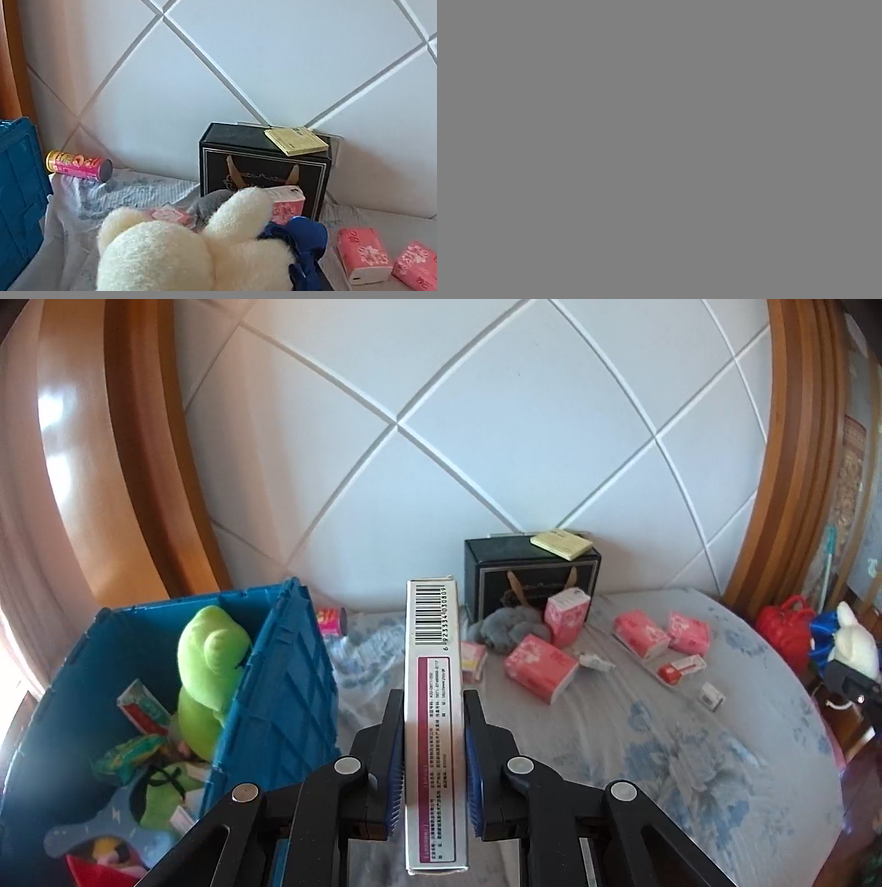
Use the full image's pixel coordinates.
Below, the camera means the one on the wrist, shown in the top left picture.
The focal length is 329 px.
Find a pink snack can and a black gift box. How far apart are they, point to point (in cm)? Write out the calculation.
Pink snack can: at (80, 164), depth ≈ 87.5 cm
Black gift box: at (261, 161), depth ≈ 67.5 cm
Difference in the image plane ≈ 47.4 cm
Depth difference = 87.5 − 67.5 = 20.0 cm
Total distance = √(difference in the image plane² + depth difference²) = √(47.4² + 20.0²) = 51.4 cm
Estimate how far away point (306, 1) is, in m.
0.590
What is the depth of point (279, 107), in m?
0.738
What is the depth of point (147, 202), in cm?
81.1
